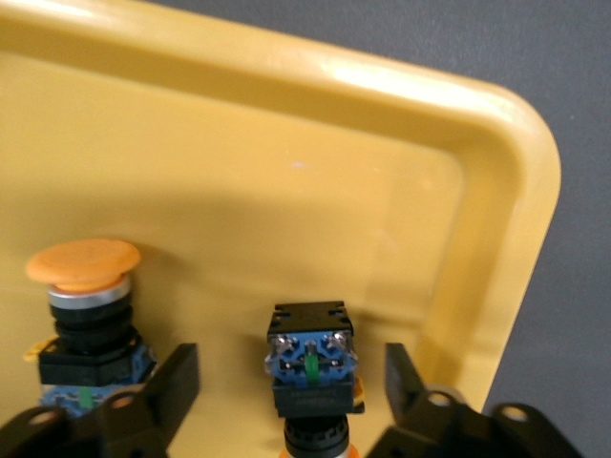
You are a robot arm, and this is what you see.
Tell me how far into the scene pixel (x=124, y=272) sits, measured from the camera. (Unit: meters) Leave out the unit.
0.148

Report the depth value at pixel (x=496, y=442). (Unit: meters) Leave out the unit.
0.095

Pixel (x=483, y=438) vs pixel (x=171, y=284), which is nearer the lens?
pixel (x=483, y=438)

